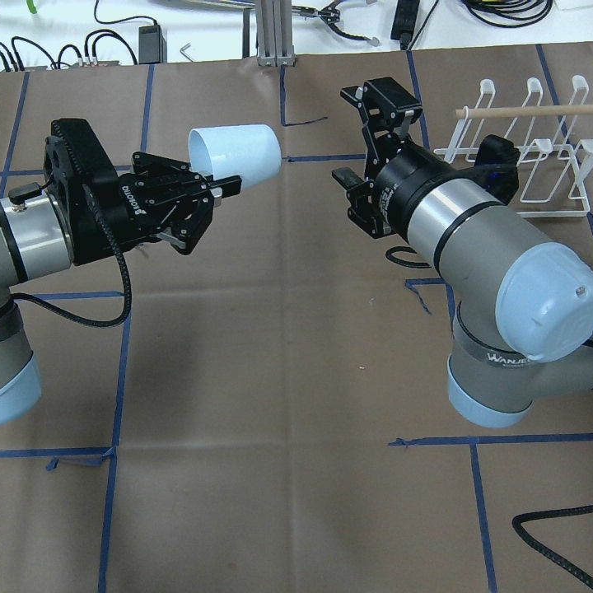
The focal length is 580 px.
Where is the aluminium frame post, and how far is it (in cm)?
(275, 49), 103.6 cm
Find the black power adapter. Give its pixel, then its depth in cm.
(152, 51), 118.4 cm
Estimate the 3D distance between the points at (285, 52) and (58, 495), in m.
0.818
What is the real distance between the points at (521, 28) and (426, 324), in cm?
73.4
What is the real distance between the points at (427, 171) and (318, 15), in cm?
87.2
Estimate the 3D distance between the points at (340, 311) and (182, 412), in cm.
27.3
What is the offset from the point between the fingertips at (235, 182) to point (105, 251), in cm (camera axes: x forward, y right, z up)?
-7.7, -11.4, -7.9
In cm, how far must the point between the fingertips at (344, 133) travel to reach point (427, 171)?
16.2
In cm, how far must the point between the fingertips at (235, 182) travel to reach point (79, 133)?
17.5
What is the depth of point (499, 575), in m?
0.711
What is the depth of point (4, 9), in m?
1.295
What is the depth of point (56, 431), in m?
0.808
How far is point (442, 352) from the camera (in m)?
0.827
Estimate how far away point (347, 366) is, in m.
0.831
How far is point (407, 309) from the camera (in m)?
0.862
